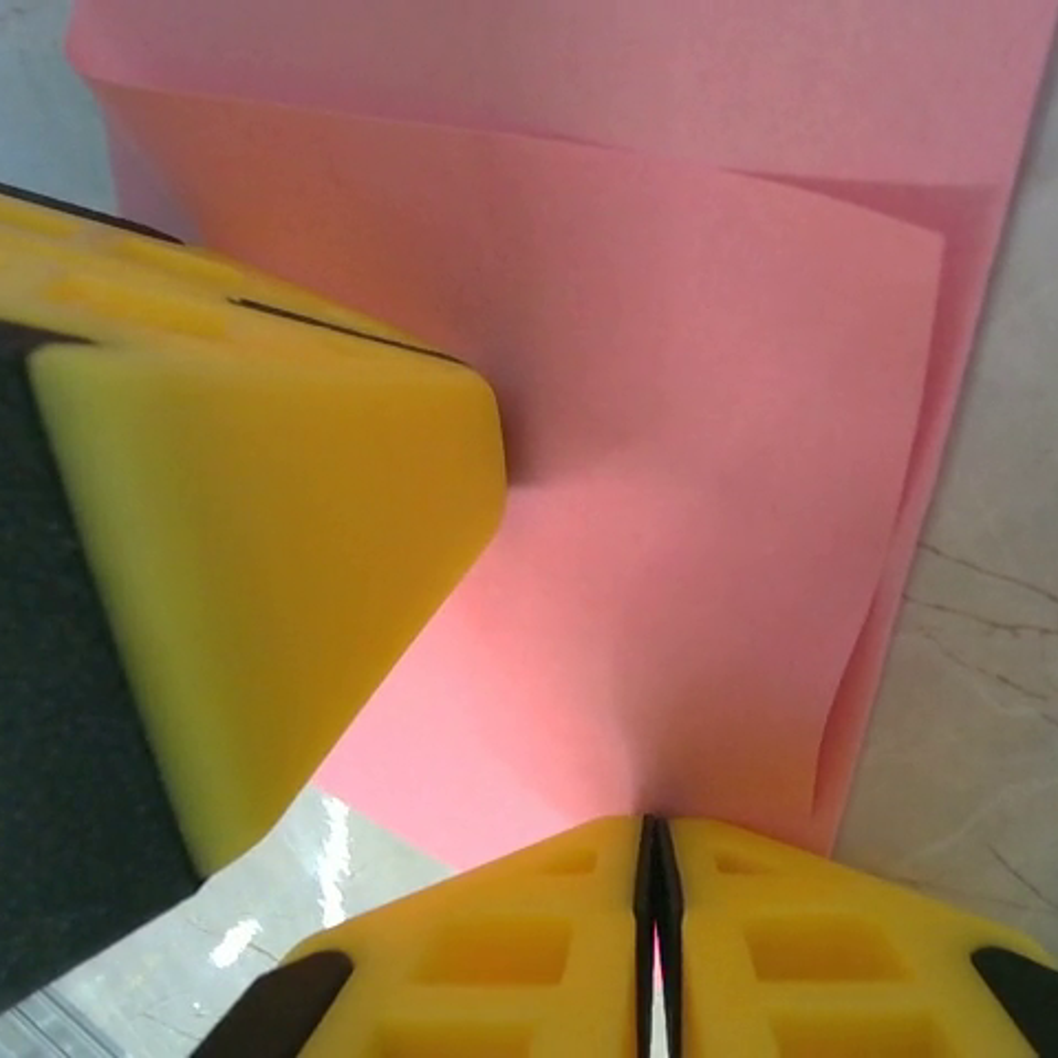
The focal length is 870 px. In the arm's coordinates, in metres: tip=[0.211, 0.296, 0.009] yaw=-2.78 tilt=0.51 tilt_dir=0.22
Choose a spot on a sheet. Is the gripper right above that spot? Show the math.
Sheet: at (702, 441)
Where the gripper would land: (664, 852)
Gap right in the image ~ 0.005 m
Gap up in the image ~ 0.047 m
Image right, in the arm's axes = (cos(yaw), sin(yaw)) = (cos(-2.78), sin(-2.78)) = (-0.935, -0.354)
Image up, in the arm's axes = (-sin(yaw), cos(yaw)) = (0.354, -0.935)
Move = gap right * image right + gap up * image up = 0.005 * (-0.935, -0.354) + 0.047 * (0.354, -0.935) = (0.012, -0.046) m
Target = tip + move = (0.211, 0.296) + (0.012, -0.046) = (0.223, 0.250) m
Distance to move = sqrt(0.012**2 + (-0.046)**2) = 0.048 m
Lined up (within 0.02 m)? 0.048 >= 0.02, so no
